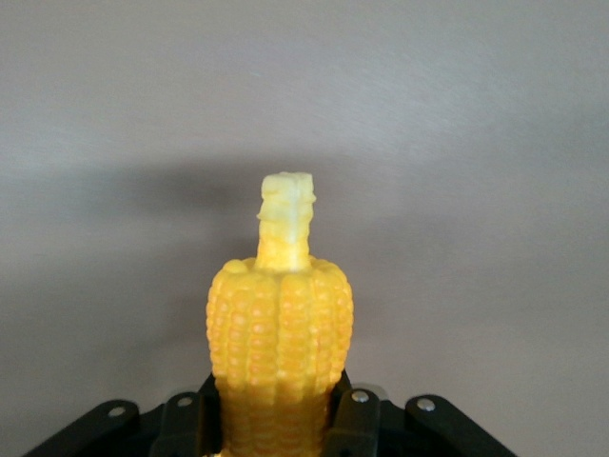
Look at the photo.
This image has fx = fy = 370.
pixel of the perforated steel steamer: Not in this picture.
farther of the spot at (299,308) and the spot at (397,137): The spot at (397,137).
